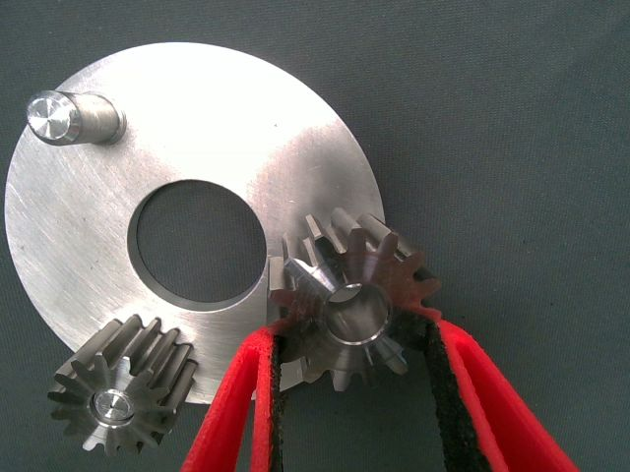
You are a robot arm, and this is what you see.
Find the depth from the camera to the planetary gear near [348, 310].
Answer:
Approximately 9.3 centimeters
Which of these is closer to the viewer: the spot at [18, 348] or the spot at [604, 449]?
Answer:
The spot at [18, 348]
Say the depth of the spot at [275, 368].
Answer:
Approximately 7.9 centimeters
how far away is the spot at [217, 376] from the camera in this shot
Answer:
Approximately 14.9 centimeters
